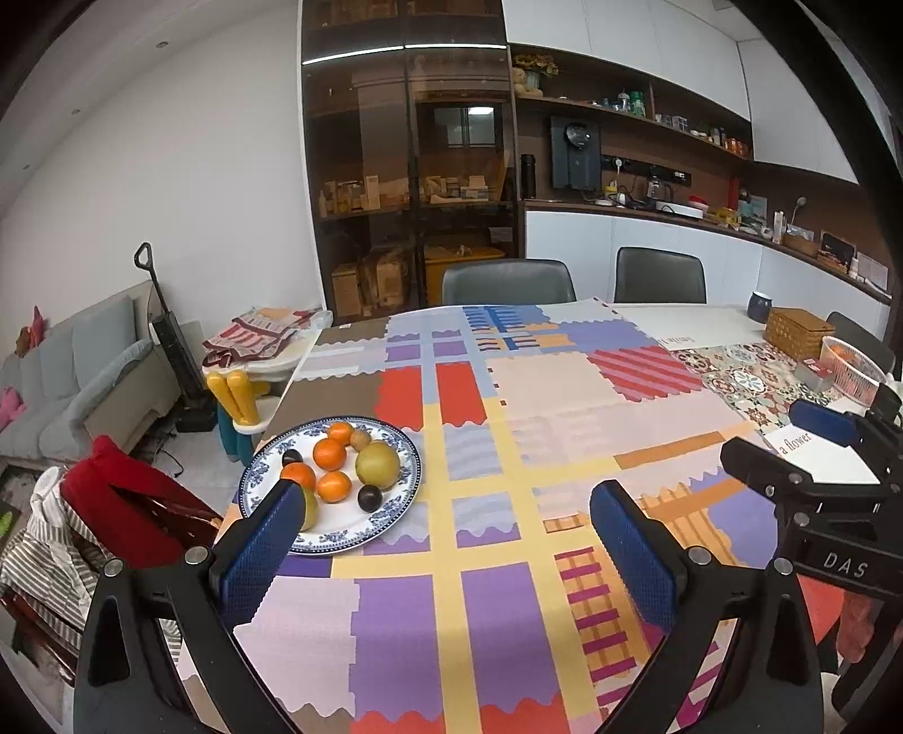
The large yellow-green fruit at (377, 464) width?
~5 cm
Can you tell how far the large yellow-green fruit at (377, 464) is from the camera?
~34 cm
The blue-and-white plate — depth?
~31 cm
